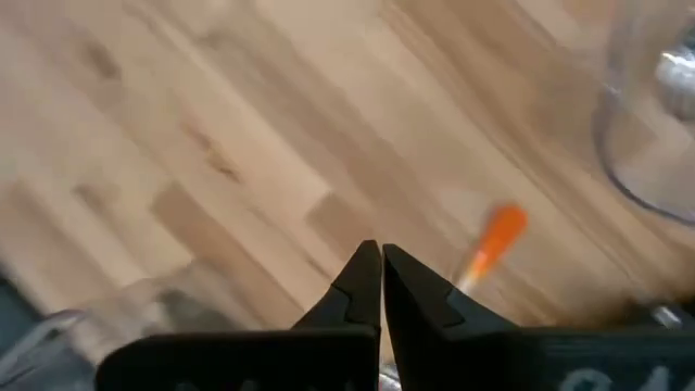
Prompt: Which is farther out, the surface at (x=240, y=264) or the orange handle at (x=491, y=247)?
Response: surface at (x=240, y=264)

Prompt: Which is farther out, the surface at (x=661, y=210) or the surface at (x=464, y=300)?
Response: surface at (x=661, y=210)

Prompt: Which is farther out, the surface at (x=34, y=109) or the surface at (x=458, y=230)?
Response: surface at (x=34, y=109)

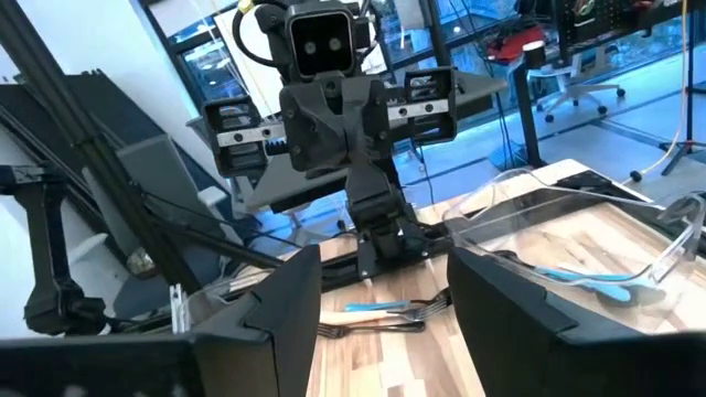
Prompt: Which is farther out, the teal-handled spoon at (x=590, y=283) or the surface at (x=539, y=178)?
Response: surface at (x=539, y=178)

Prompt: Which is farther out, the surface at (x=504, y=30) or the surface at (x=612, y=24)?
Response: surface at (x=504, y=30)

Prompt: Which is farther out, the surface at (x=676, y=126) or the surface at (x=200, y=247)?
Response: surface at (x=676, y=126)

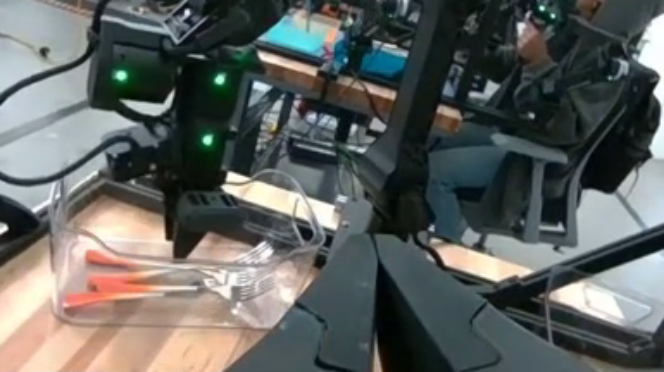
Prompt: Which is farther out, the surface at (x=528, y=200) or the surface at (x=183, y=69)?
Response: surface at (x=528, y=200)

Prompt: Which is farther out, the surface at (x=43, y=264) or the surface at (x=369, y=321)?
Response: surface at (x=43, y=264)

Prompt: Which is farther out, the surface at (x=432, y=12) or the surface at (x=26, y=11)?
Response: surface at (x=26, y=11)

